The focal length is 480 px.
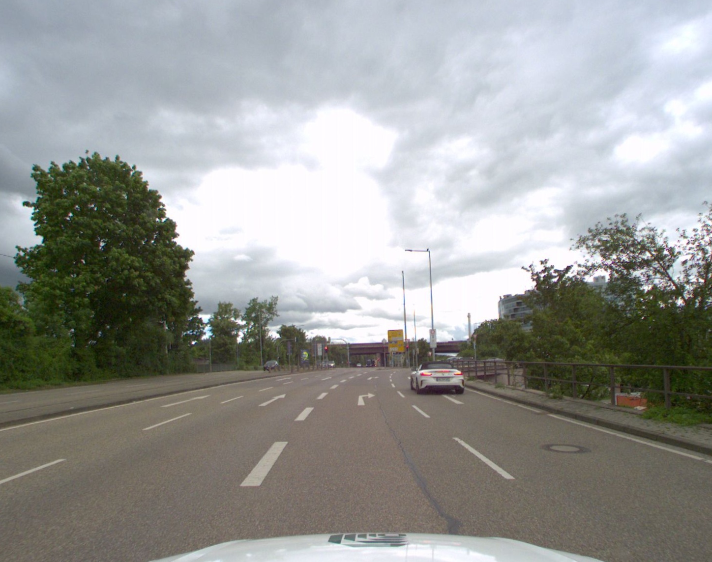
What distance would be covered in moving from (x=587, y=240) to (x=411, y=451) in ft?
30.0

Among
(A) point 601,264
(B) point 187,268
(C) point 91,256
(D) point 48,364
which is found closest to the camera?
(A) point 601,264

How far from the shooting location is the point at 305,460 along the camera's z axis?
6.75 metres

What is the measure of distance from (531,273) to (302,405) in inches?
534

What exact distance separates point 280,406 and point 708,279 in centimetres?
1209

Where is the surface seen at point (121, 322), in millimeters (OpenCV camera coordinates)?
(-18977, 3403, 38739)

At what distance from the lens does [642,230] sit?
11.9 m

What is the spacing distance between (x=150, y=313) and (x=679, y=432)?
40127 millimetres

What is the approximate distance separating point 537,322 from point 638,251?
9.04 meters

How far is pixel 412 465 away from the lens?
6320 mm

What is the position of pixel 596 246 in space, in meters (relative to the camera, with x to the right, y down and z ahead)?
(5.76, -0.77, 11.60)

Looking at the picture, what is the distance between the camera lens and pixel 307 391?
20845 mm

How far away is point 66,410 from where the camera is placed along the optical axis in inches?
516

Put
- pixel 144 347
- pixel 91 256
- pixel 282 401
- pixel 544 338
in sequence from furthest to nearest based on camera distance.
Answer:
pixel 144 347
pixel 91 256
pixel 544 338
pixel 282 401

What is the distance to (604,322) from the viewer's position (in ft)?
49.2

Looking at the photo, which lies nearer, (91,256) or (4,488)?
(4,488)

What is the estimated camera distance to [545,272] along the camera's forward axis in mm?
22387

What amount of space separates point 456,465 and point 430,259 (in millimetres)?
39083

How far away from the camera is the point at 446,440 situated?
813 centimetres

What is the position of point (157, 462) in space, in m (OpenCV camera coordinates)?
(-2.95, 2.65, 6.79)

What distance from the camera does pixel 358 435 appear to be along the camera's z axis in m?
8.83

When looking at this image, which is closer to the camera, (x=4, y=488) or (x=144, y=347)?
(x=4, y=488)

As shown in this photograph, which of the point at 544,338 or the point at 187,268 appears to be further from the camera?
the point at 187,268
